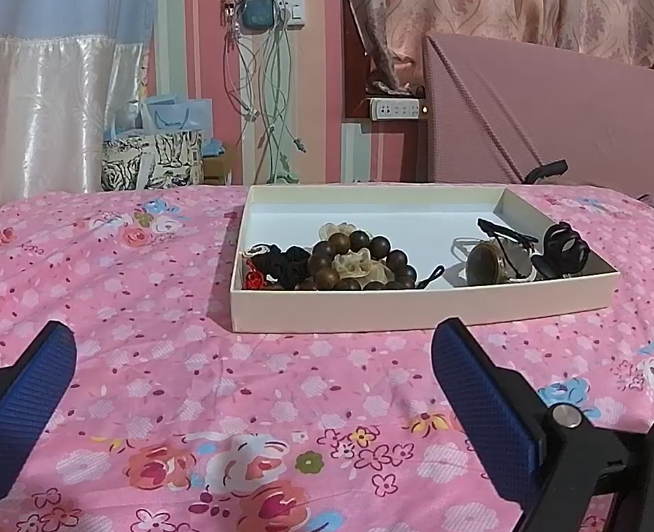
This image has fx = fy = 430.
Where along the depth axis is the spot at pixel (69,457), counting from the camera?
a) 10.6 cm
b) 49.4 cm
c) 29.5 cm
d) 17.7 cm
d

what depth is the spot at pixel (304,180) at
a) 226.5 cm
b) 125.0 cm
b

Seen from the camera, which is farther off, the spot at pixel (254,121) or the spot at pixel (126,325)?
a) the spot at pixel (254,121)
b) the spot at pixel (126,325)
a

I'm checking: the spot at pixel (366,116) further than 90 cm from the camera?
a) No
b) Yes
b

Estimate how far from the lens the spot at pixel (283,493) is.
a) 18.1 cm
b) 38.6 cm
a

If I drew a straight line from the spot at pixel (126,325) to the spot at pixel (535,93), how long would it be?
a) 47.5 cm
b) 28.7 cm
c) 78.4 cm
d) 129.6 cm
d

